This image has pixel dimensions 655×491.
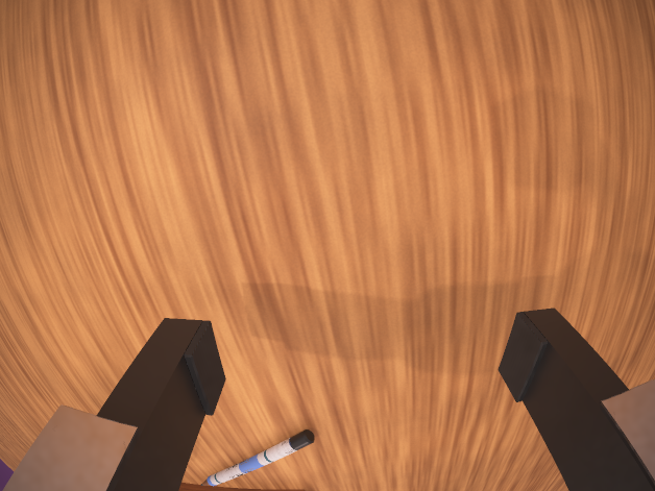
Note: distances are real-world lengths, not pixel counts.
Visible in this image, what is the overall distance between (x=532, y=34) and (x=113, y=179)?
0.154 metres

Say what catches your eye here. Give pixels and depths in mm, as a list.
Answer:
- pen (262, 458): 149 mm

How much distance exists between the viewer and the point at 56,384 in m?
0.149

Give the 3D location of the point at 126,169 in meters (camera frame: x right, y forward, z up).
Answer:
(-0.071, 0.097, 0.027)

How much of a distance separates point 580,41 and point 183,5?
136 millimetres

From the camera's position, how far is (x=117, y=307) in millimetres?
120

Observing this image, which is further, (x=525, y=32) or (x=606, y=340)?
(x=606, y=340)

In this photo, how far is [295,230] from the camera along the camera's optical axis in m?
0.105

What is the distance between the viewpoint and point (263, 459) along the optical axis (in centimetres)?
14.8

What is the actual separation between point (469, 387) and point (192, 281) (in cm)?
13.1

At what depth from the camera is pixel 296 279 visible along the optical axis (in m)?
0.112

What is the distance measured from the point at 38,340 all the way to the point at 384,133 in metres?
0.216

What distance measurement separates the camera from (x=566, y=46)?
0.076 metres

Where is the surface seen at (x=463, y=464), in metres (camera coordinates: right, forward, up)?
(0.089, 0.164, -0.143)

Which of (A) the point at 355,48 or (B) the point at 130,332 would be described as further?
(B) the point at 130,332

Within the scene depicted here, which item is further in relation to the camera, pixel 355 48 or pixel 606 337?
pixel 606 337

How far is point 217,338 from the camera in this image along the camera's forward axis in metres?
0.123

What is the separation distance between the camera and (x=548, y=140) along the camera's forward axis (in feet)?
0.294
